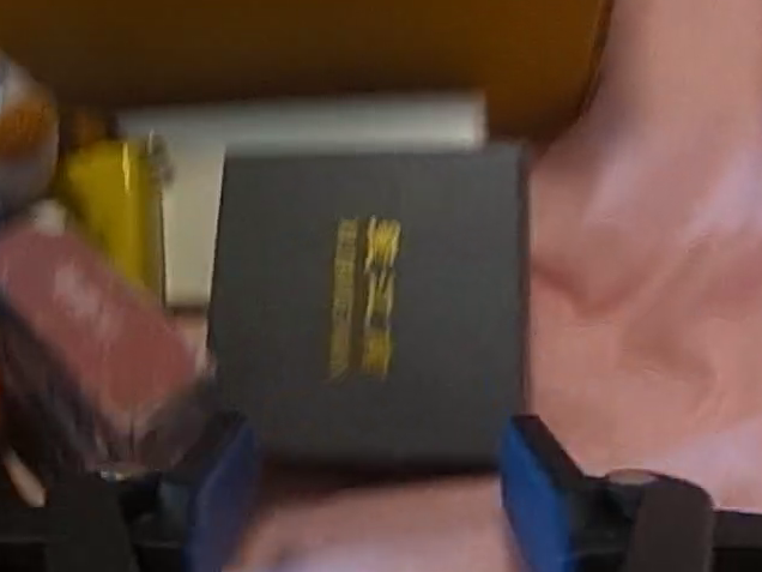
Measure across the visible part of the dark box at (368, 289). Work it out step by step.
Actual size ≈ 6.6 cm
Opposite edges: (368, 154), (368, 468)
Size in the image = 468 - 154 = 314 px
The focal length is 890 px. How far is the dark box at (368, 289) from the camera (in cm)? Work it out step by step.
Distance = focal length · actual size / size in the image = 890 · 6.6 / 314 = 18.7 cm
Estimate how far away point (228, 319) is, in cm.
17.5
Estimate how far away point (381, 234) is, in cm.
18.5
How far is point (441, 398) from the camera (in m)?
0.172
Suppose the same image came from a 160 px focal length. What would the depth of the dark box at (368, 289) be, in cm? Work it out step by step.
Distance = focal length · actual size / size in the image = 160 · 6.6 / 314 = 3.4 cm
